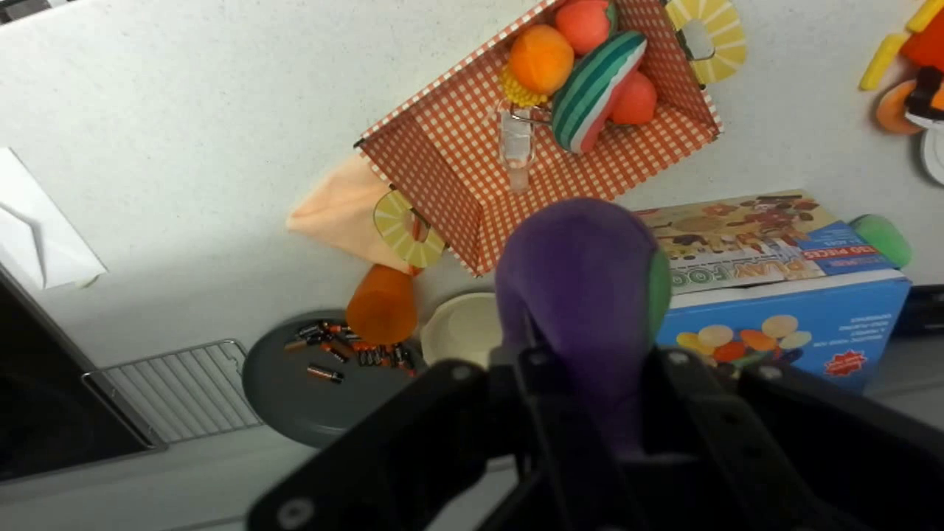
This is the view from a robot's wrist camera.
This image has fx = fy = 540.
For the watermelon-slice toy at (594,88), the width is 1.6in.
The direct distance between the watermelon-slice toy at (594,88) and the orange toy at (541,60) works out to 2.0in.
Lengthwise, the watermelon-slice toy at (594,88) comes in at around 4.4in.
